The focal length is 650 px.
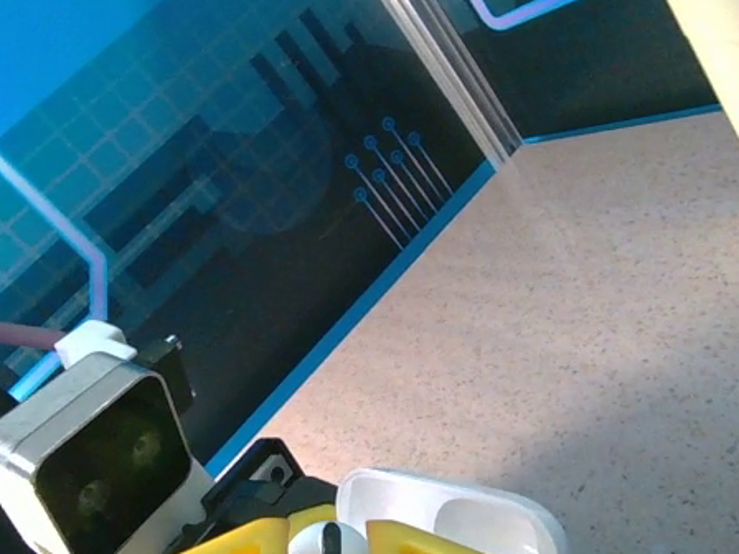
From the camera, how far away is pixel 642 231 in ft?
1.87

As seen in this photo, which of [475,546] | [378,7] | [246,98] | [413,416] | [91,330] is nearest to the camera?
[475,546]

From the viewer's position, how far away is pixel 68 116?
26.10 inches

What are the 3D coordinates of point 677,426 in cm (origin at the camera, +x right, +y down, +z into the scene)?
(18.5, 9.1, 39.8)

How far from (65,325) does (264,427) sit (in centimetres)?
24.5

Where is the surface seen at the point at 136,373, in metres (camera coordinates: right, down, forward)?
(-0.060, 0.025, 0.160)

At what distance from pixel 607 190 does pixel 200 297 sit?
45.2 cm

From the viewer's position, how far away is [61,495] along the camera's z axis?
0.14 metres

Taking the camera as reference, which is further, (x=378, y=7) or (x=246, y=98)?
(x=378, y=7)

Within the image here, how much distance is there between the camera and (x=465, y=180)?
0.92 meters

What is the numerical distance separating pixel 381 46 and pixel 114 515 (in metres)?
0.78

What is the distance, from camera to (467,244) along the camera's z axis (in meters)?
0.75

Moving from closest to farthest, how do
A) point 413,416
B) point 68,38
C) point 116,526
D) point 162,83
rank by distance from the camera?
1. point 116,526
2. point 413,416
3. point 68,38
4. point 162,83

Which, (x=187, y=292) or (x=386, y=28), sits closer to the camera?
(x=187, y=292)

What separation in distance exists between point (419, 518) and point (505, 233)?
600 mm

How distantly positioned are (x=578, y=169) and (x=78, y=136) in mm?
537

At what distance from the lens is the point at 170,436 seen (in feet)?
0.56

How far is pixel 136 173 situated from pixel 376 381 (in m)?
0.35

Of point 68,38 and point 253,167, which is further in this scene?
point 253,167

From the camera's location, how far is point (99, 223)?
68.3 centimetres

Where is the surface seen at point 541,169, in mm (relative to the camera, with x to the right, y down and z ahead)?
(201, -126, 786)

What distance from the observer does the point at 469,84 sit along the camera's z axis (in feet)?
2.87

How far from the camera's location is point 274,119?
2.544ft
